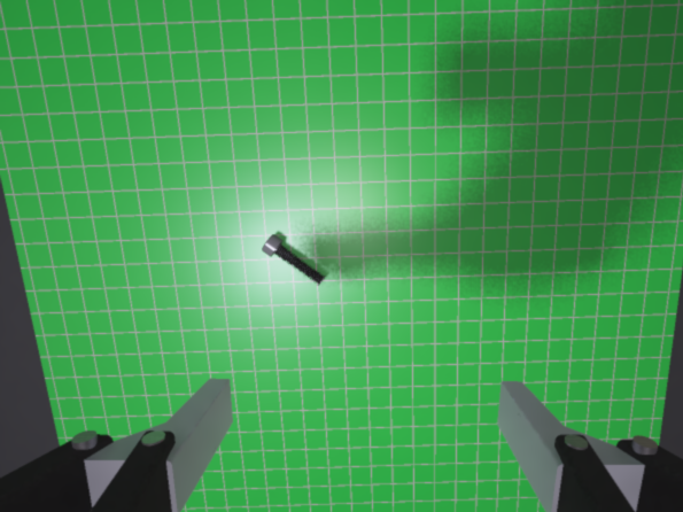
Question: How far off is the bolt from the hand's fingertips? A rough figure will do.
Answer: Distance is 13 centimeters.

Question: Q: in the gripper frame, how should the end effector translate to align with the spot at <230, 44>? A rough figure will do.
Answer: Slide 7 centimeters left and 14 centimeters up.

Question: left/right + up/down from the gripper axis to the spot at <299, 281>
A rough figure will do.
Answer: 4 centimeters left and 1 centimeter up, then it's aligned.

